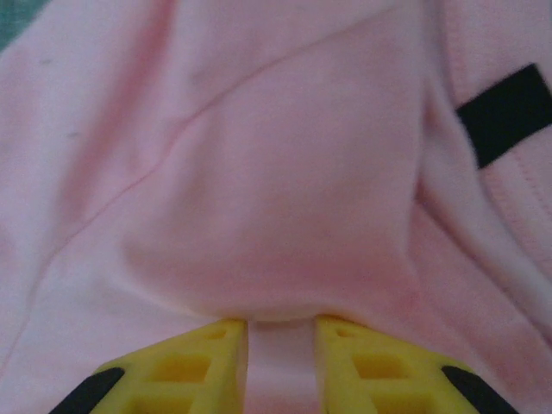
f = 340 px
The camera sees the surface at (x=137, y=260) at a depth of 11.4 centimeters.
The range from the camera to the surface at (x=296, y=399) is 11.7 centimeters.
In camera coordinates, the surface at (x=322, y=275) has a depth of 10.7 centimeters.
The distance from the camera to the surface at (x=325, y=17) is 8.9 centimeters.
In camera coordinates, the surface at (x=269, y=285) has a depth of 10.6 centimeters.
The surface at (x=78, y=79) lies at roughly 10.8 centimeters from the camera.
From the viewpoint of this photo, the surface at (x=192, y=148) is 10.5 centimeters away.
